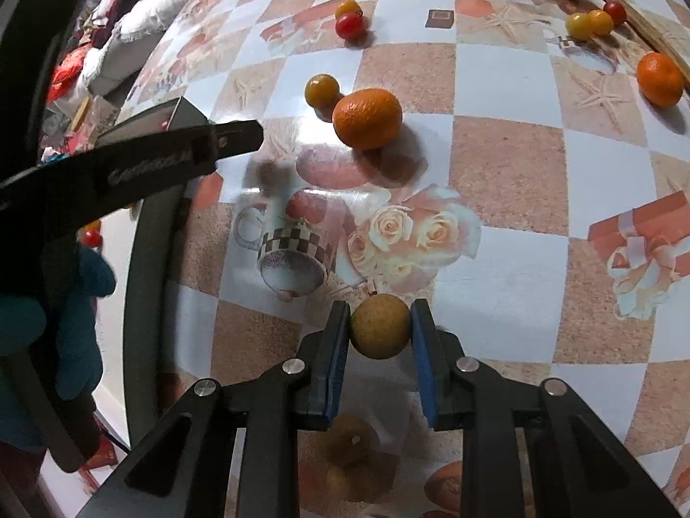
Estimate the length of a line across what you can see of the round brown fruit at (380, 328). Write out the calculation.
Actual size ≈ 2.6 cm
Endpoints: (380, 293), (380, 360)
Apparent size = 360 − 293 = 67 px
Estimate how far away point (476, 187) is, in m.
0.145
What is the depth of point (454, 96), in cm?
15.8
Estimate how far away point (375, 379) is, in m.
0.137
